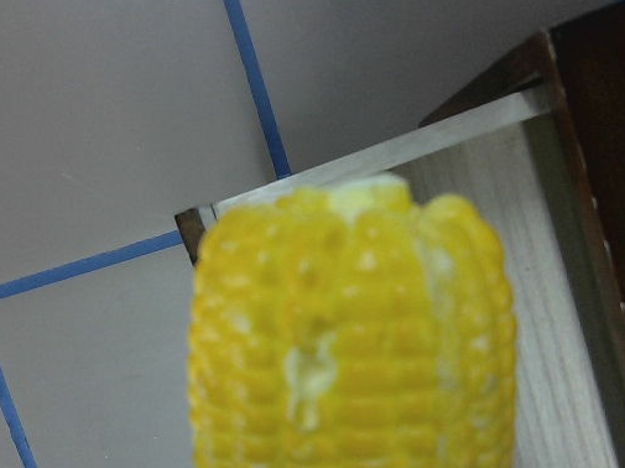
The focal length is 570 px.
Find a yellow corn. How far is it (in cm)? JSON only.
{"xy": [352, 334], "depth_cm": 8.8}
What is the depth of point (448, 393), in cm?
9.1
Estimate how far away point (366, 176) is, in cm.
21.4
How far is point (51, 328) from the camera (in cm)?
41.0
